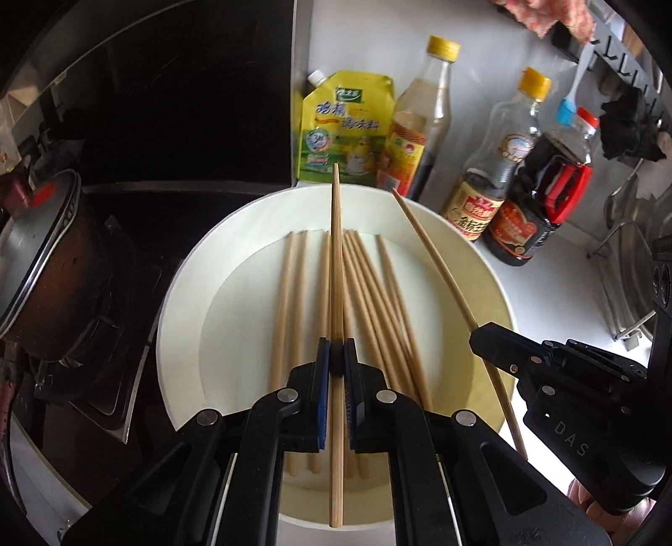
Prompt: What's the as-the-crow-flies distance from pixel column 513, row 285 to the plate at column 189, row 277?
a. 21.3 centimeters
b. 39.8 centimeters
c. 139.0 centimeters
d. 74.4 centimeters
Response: b

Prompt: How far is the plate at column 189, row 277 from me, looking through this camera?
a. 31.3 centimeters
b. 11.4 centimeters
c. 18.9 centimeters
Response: c

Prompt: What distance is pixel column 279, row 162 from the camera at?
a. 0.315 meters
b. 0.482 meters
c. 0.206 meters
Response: a

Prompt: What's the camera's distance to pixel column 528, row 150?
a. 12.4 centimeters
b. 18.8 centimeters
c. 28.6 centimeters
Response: b

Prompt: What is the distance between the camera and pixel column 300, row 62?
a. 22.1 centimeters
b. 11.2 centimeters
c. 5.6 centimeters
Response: a

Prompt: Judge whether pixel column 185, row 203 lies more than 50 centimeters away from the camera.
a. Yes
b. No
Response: b

